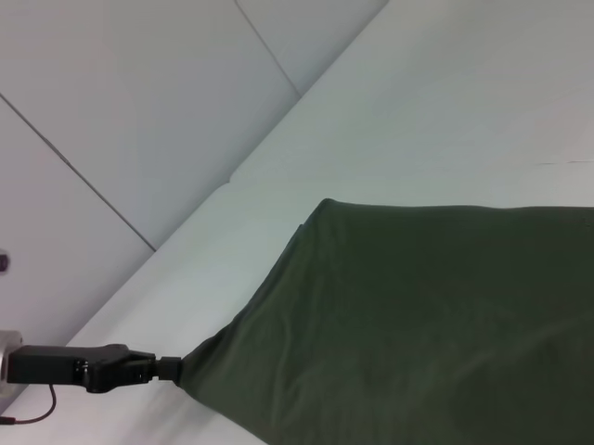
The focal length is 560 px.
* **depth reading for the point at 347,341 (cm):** 44.4
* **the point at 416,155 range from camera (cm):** 60.4
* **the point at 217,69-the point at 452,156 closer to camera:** point at 452,156
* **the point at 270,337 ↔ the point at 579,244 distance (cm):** 26.2
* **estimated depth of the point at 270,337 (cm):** 50.3
